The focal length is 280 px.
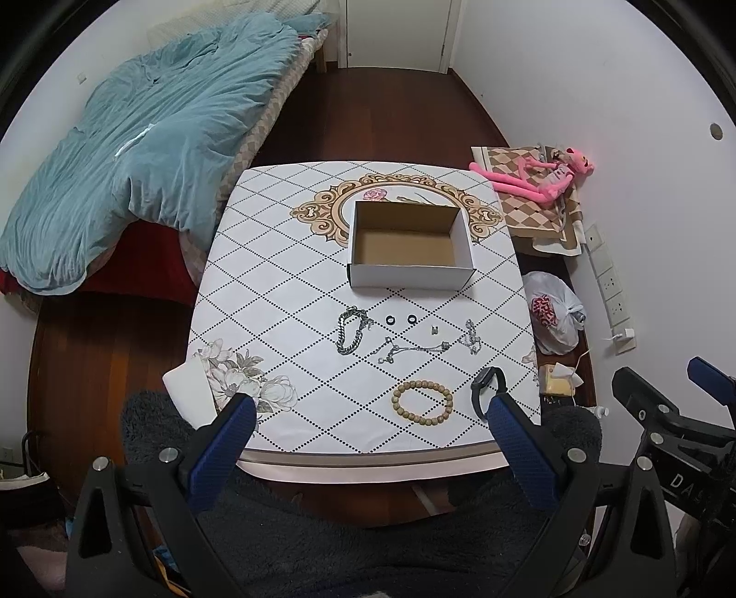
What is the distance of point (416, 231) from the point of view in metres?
0.481

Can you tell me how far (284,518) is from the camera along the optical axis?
276 millimetres

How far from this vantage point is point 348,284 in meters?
0.440

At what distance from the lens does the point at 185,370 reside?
0.374 m

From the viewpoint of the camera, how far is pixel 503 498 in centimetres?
30.0

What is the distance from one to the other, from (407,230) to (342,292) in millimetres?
164

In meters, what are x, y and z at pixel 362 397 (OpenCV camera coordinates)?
(-0.011, 0.117, 0.378)

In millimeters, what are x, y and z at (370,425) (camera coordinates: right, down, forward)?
(0, 153, 364)

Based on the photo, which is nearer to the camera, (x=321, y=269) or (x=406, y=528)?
(x=406, y=528)

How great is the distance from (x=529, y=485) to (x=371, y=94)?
2096mm

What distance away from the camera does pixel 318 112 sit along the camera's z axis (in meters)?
1.388

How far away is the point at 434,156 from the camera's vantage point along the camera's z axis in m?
1.241

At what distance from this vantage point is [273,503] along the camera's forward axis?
29.5 cm

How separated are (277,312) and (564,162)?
1068mm

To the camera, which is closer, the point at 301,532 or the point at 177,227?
the point at 301,532

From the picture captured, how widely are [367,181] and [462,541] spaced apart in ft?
2.082

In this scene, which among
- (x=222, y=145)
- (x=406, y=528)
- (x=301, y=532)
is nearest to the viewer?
(x=301, y=532)

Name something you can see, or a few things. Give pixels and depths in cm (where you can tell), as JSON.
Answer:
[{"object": "open cardboard box", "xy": [411, 272], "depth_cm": 38.9}, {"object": "black band", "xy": [486, 391]}, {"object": "desk", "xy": [258, 285], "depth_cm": 43.6}, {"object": "chunky silver link bracelet", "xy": [351, 330]}, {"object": "thin silver chain", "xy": [410, 350]}, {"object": "wooden bead bracelet", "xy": [422, 405]}]
